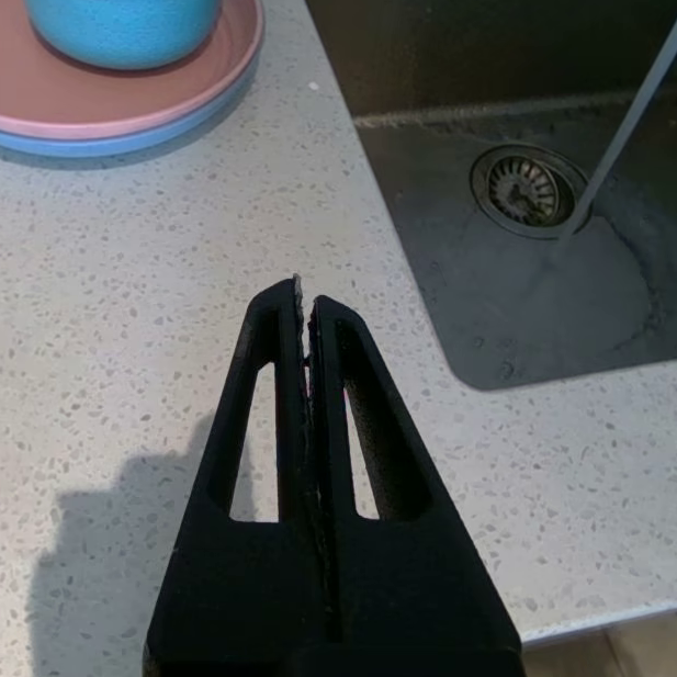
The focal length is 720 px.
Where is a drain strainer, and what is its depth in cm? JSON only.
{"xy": [527, 183], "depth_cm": 65.7}
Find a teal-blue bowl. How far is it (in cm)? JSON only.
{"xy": [117, 35], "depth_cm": 34.1}
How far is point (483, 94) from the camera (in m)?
0.688
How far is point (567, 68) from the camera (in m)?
0.682
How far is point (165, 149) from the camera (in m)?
0.344
